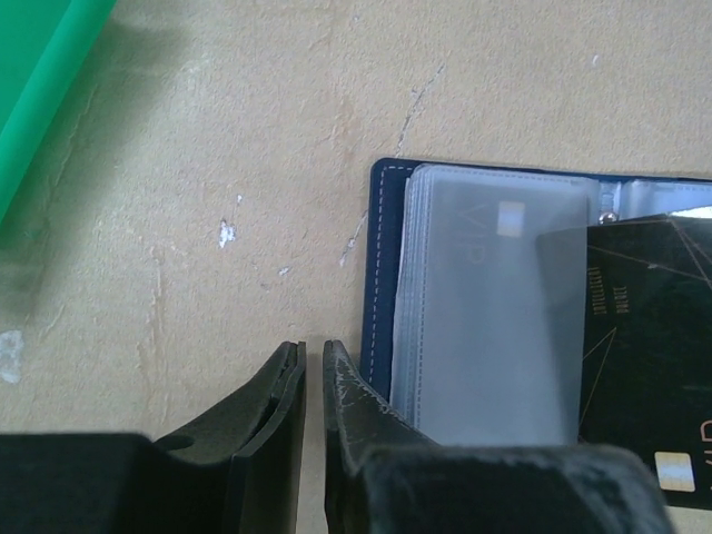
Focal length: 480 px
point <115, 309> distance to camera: 156 millimeters.
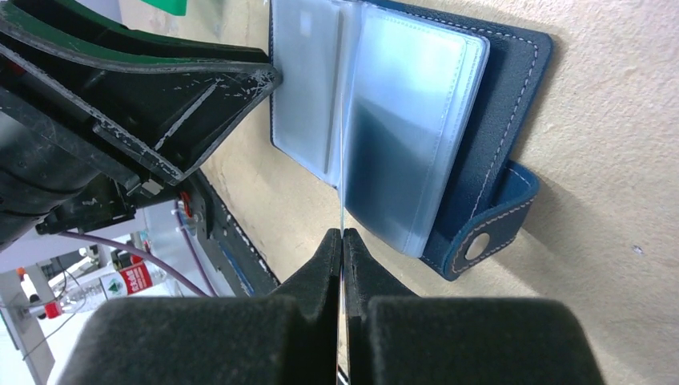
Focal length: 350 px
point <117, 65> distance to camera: 160 millimeters.
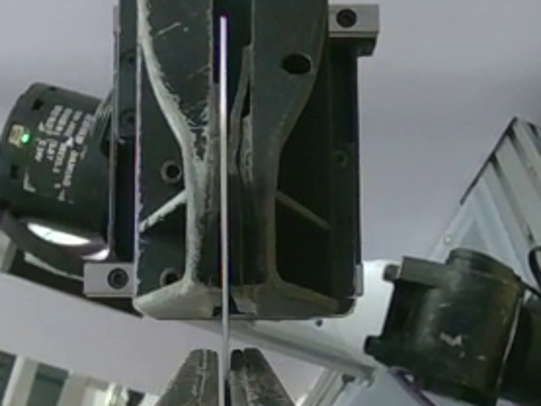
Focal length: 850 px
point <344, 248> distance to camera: 236 millimeters.
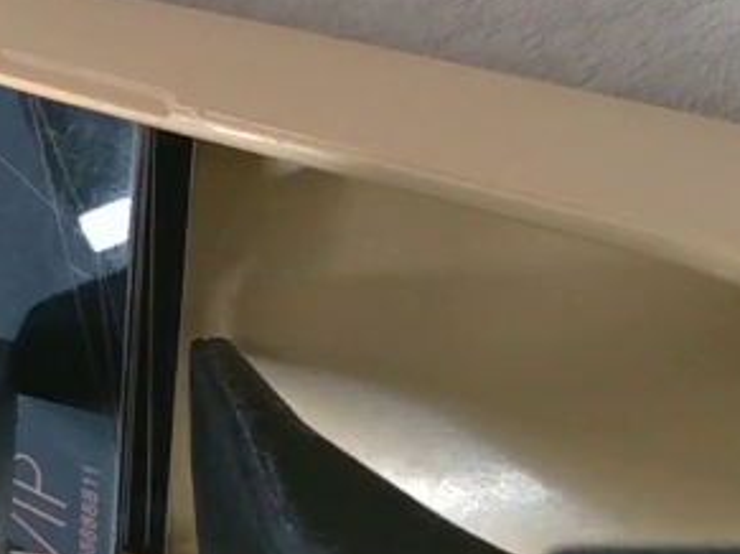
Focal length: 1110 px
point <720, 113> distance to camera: 127 millimeters.
